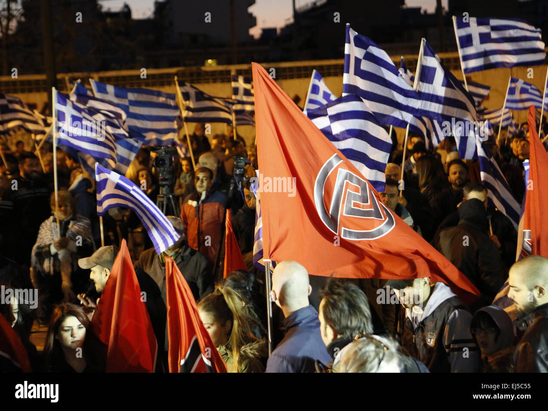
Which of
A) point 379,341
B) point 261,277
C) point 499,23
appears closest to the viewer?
point 379,341

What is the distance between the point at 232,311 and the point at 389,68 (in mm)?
3725

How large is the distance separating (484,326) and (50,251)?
5.09m

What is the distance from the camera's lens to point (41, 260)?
7.93 metres

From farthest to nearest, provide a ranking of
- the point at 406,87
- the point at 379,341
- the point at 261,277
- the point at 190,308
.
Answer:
1. the point at 406,87
2. the point at 261,277
3. the point at 190,308
4. the point at 379,341

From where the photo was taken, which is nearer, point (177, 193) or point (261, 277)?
point (261, 277)

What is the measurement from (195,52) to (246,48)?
3.99 m

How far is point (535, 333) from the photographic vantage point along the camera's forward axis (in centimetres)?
382

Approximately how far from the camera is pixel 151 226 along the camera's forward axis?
5690 millimetres

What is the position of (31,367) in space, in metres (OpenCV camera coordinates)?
(-1.51, 1.01, 4.63)

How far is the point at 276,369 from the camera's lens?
12.6 feet

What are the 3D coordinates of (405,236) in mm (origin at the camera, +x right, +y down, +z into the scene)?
(800, 186, 4517)

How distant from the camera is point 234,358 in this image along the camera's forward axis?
454 cm

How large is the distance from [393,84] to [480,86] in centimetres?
657

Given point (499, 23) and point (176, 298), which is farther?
point (499, 23)

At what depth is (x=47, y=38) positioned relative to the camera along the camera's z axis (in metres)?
12.0

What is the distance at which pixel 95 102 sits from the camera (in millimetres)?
10325

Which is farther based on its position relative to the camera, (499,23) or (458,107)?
(499,23)

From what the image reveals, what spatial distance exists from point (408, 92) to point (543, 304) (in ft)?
13.2

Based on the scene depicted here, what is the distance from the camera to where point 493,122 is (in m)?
13.7

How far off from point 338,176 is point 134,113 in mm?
6715

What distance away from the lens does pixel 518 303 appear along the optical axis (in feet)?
13.6

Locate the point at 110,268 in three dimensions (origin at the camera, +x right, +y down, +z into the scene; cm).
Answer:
(-116, 45, 529)
